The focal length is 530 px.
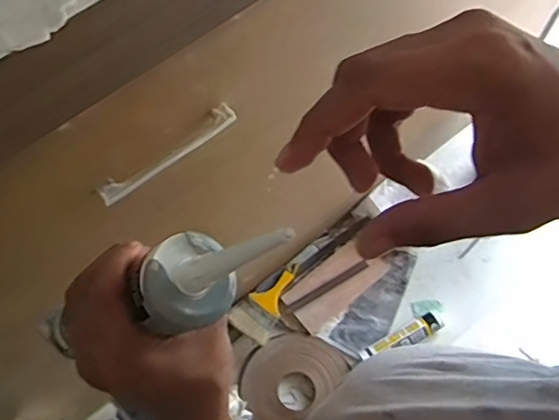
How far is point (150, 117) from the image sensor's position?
0.612m

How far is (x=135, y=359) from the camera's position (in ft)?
1.001

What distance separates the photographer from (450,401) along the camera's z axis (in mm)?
365

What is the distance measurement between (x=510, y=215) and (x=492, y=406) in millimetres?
173

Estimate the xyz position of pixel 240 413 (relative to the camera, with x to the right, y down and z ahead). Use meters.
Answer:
(-0.082, 0.430, 1.130)

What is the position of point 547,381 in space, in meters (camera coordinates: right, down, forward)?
(0.171, 0.110, 0.341)

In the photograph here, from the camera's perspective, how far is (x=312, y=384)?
4.055 ft

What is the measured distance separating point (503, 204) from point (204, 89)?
0.464 meters

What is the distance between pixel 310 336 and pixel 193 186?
64.5 centimetres

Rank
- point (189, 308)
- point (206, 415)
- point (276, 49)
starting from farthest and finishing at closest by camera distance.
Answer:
1. point (276, 49)
2. point (206, 415)
3. point (189, 308)

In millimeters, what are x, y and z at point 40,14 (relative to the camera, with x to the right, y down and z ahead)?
(-147, -120, 329)

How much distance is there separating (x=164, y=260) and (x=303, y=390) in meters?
1.035

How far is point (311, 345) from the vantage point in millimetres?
1260

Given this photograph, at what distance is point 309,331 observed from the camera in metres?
1.267

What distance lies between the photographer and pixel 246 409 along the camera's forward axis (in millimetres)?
1163

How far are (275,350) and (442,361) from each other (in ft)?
2.788

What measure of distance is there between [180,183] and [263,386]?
26.54 inches

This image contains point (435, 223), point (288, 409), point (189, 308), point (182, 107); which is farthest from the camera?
point (288, 409)

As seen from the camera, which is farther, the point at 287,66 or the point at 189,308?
the point at 287,66

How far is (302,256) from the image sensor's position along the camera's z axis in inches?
54.89

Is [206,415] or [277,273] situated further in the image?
[277,273]

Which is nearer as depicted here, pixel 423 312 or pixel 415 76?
pixel 415 76

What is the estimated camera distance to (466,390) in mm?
371
